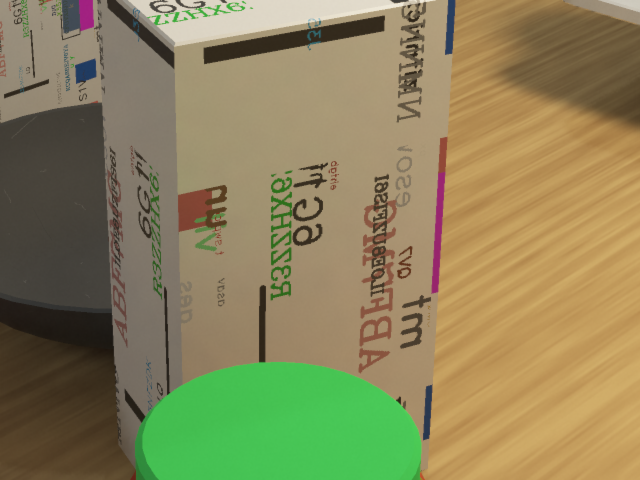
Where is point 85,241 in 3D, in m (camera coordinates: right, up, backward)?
(-0.099, -0.001, -0.731)

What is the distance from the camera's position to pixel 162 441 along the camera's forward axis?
1.467 ft

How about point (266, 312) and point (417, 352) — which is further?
point (417, 352)

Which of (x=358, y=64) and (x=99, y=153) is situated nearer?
(x=358, y=64)

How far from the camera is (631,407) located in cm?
63.7

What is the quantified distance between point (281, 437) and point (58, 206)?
31.7 centimetres

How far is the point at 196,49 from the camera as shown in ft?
1.582

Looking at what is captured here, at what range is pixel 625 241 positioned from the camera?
2.454 ft

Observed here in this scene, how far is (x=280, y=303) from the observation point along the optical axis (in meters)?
0.537

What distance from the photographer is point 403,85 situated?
522 millimetres

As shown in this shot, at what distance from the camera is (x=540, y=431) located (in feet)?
2.044

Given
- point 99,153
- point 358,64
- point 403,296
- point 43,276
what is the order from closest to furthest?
1. point 358,64
2. point 403,296
3. point 43,276
4. point 99,153

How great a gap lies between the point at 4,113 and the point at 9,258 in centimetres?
11.7

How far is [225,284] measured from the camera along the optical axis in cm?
52.4

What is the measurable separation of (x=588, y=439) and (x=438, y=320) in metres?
0.093

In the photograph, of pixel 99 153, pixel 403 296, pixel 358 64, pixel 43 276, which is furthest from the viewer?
pixel 99 153

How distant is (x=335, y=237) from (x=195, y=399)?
92mm

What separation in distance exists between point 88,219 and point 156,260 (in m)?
0.219

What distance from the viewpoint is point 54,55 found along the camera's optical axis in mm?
813

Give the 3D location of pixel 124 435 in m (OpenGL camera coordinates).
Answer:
(-0.068, -0.068, -0.601)

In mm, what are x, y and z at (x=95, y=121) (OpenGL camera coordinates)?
(-99, 52, -758)

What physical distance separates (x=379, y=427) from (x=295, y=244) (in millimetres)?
92

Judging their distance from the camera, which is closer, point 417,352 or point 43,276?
point 417,352
